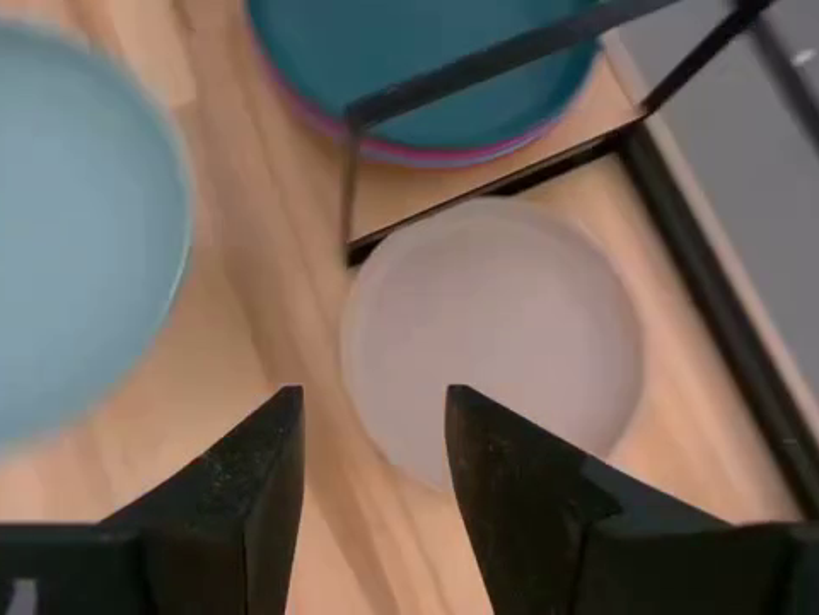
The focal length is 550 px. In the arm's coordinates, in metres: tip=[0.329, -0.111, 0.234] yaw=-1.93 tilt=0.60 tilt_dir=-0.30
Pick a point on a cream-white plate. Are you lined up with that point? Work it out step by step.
Cream-white plate: at (493, 333)
Where the gripper would land, going straight down: (362, 432)
Gap right in the picture ≈ 0.084 m
Gap up in the picture ≈ 0.061 m
Picture right, in the arm's axes = (cos(yaw), sin(yaw)) = (cos(-1.93), sin(-1.93)) = (-0.352, -0.936)
Picture up, in the arm's axes = (-sin(yaw), cos(yaw)) = (0.936, -0.352)
Move = gap right × picture right + gap up × picture up = 0.084 × (-0.352, -0.936) + 0.061 × (0.936, -0.352) = (0.028, -0.100) m
New position = tip + move = (0.329, -0.111) + (0.028, -0.100) = (0.357, -0.211) m
Length of the move = √(0.028² + (-0.100)²) = 0.104 m
Lined up (within 0.02 m)? 0.104 ≥ 0.02, so no
